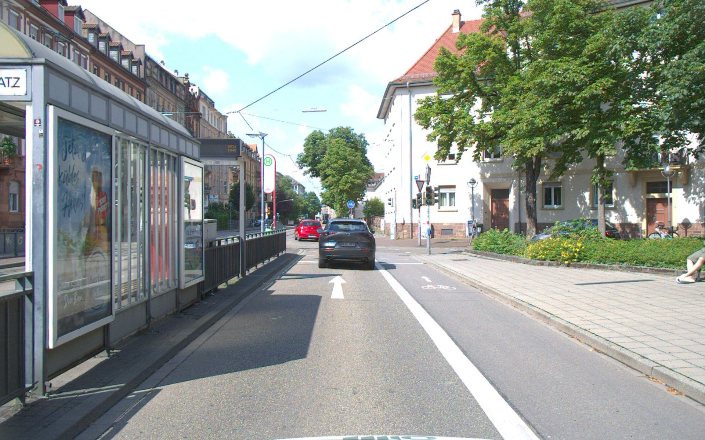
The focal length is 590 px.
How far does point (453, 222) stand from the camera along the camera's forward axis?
3979 centimetres

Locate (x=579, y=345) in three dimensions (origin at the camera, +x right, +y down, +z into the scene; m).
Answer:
(2.75, 1.54, 7.36)

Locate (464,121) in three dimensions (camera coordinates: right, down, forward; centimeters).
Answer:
(565, -481, 3158)

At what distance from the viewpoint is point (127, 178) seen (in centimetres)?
659

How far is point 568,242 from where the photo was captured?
17.3m

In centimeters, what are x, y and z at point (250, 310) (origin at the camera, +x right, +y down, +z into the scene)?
(-179, 149, 984)

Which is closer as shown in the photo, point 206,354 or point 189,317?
point 206,354

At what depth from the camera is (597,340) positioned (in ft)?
24.5

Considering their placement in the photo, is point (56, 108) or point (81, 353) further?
point (81, 353)

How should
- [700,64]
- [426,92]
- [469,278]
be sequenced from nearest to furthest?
1. [700,64]
2. [469,278]
3. [426,92]

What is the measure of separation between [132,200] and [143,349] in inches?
62.3

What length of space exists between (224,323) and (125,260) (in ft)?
8.34

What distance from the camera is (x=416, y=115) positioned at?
33.8 meters

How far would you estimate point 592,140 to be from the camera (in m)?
20.3

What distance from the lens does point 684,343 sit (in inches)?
274

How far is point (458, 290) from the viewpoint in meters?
13.2

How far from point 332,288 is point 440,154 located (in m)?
21.9

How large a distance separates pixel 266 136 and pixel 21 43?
1435 cm

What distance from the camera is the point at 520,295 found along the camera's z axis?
37.9ft

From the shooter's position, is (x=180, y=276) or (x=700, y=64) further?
(x=700, y=64)

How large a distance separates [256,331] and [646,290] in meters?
7.53

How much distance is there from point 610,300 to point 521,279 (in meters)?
3.80

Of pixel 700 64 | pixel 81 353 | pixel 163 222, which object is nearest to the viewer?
pixel 81 353
